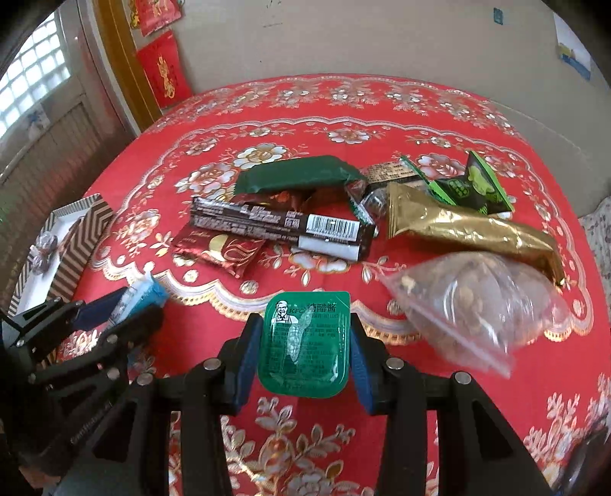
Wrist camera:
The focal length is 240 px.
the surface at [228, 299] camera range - 0.153 m.
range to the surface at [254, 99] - 0.374 m.
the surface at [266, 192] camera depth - 0.157 m.
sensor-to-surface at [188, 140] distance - 0.313 m.
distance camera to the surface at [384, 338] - 0.126 m.
